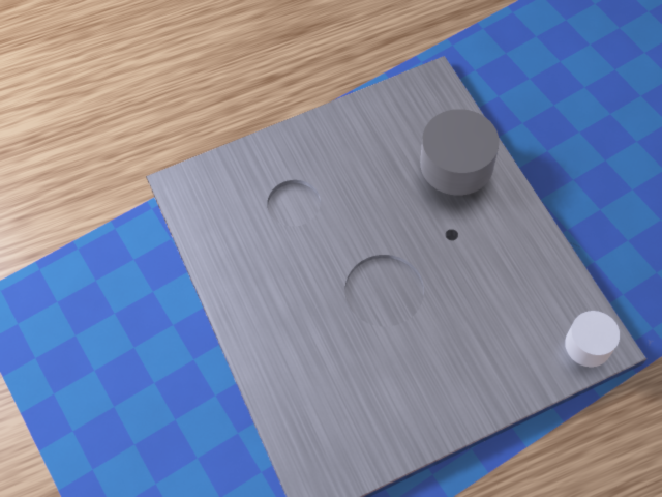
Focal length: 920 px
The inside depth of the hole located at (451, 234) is 0.7 cm.
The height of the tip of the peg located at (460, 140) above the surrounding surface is 2.3 cm.
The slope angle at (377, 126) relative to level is 0 degrees.
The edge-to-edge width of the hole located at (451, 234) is 0.7 cm.
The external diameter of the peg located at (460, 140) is 4.1 cm.
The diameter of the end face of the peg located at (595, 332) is 2.3 cm.
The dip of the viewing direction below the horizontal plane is 63 degrees.
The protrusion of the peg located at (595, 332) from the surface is 1.7 cm.
